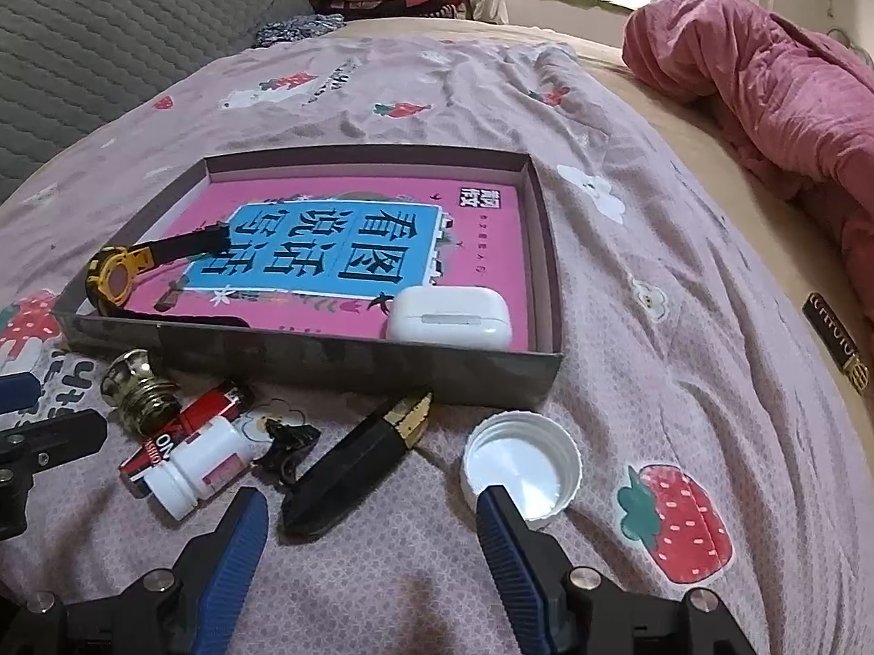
If the white lid seen at x=523, y=461 drifted to the right in the image and the brass fitting seen at x=142, y=395 didn't move, would the two get closer horizontally?
Answer: no
To widen the gap between the white lid seen at x=523, y=461 and the black clip seen at x=289, y=444, which way in the picture should the white lid seen at x=523, y=461 be slid, left or right?
Answer: right
Which way, right or left in the camera's view, would the brass fitting seen at x=142, y=395 move if kicked on the side turned toward the black clip seen at x=289, y=444?
Answer: left
Which of the black clip seen at x=289, y=444 or the black-and-yellow watch seen at x=114, y=276 would a wiper moving upward from the image's bottom border reach sooner?
Answer: the black clip
